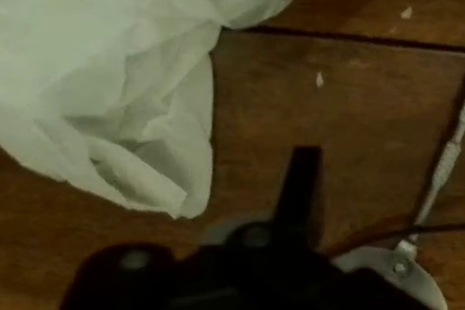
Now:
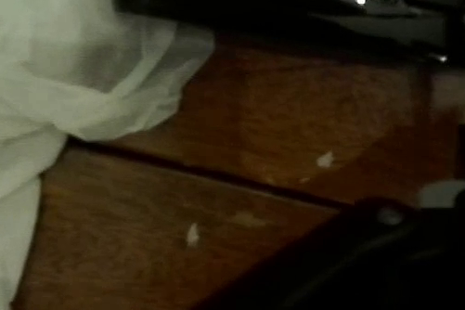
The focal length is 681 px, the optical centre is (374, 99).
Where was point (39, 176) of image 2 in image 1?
[209, 55]
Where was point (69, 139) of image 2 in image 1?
[223, 28]
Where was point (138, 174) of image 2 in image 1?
[274, 43]
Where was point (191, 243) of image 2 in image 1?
[319, 85]
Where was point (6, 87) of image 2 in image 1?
out of view
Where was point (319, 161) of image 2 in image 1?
[403, 15]
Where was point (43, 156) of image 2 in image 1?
[209, 41]
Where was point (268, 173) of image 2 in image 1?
[366, 29]
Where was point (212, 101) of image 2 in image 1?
out of view
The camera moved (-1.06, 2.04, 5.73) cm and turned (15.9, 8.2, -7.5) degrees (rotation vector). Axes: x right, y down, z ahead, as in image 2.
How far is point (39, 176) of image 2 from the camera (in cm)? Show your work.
Match in image 1: (209, 55)
Lens distortion: small
Corrected for the turn = (209, 55) rotated by (-15.9, -8.2, 7.5) degrees = (92, 219)
Parallax in x = 92 - 39 = 53 px
Pixels from centre = 92 - 374 = -282 px
Depth = (focal length * move right - pixels from centre * move ahead) / parallax = (681 * (-1.06) - (-282) * 5.73) / 53 = (-721.86 - (-1615.86)) / 53 = 894 / 53 = 16.9 cm
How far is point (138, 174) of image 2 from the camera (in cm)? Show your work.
Match in image 1: (274, 43)
Lens distortion: small
Corrected for the turn = (274, 43) rotated by (-15.9, -8.2, 7.5) degrees = (165, 215)
Parallax in y = 215 - 174 = 41 px
Pixels from centre = 215 - 99 = 116 px
Depth = (focal length * move down - pixels from centre * move ahead) / parallax = (681 * 2.04 - 116 * 5.73) / 41 = (1389.24 - 664.68) / 41 = 724.56 / 41 = 17.7 cm
